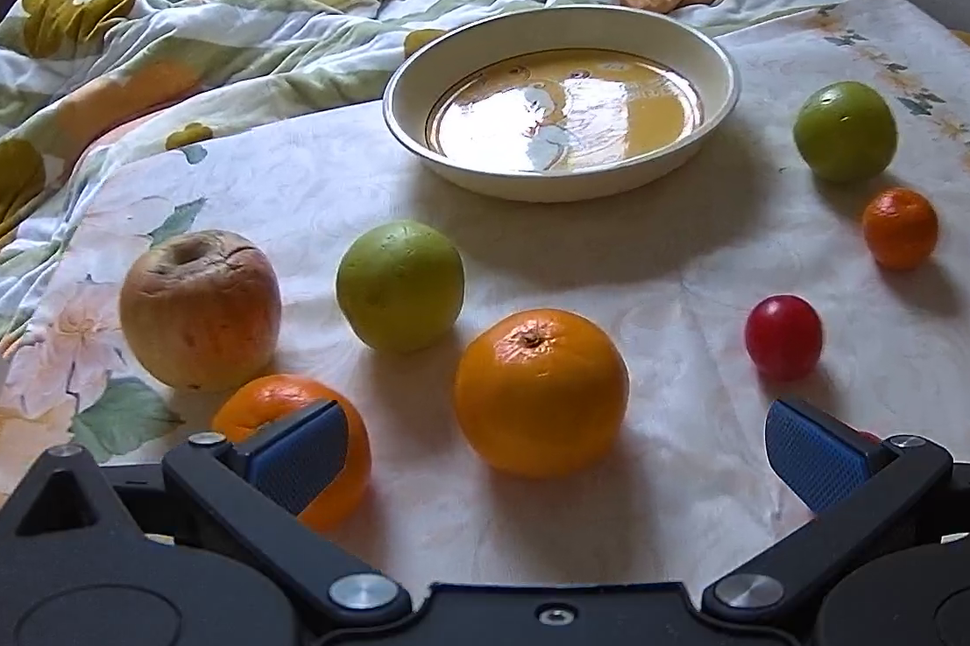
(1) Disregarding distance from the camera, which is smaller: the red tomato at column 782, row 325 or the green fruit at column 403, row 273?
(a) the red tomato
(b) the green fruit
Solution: (a) the red tomato
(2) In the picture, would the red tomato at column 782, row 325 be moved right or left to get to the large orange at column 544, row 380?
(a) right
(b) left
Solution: (b) left
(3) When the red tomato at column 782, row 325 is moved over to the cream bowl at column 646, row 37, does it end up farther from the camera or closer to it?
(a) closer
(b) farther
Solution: (b) farther
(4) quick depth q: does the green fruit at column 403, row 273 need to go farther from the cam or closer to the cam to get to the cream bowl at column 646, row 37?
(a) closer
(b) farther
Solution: (b) farther
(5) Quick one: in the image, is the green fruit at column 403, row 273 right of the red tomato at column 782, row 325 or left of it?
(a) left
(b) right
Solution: (a) left
